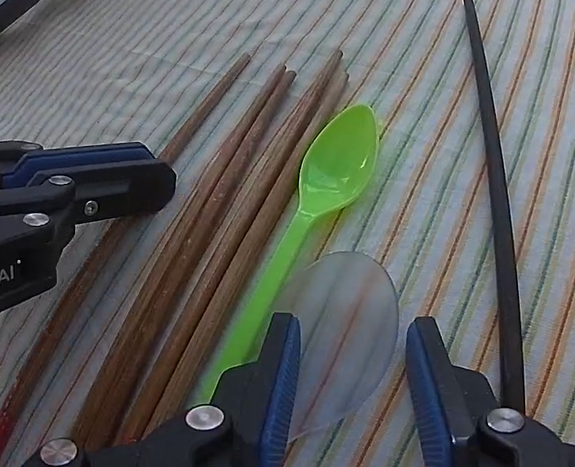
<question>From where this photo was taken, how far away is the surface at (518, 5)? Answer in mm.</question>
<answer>181</answer>
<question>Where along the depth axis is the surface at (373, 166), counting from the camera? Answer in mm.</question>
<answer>153</answer>
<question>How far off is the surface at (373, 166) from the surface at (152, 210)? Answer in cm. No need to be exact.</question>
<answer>8</answer>
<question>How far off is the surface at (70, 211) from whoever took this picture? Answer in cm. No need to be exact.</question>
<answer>13</answer>
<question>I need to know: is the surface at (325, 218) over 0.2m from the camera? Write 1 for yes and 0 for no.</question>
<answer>0</answer>
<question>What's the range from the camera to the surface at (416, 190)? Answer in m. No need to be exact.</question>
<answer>0.15</answer>
